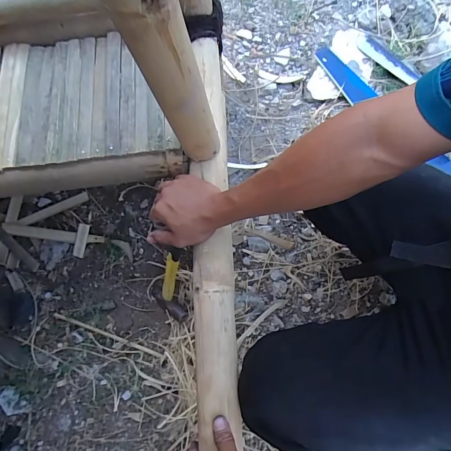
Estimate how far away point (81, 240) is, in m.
0.753
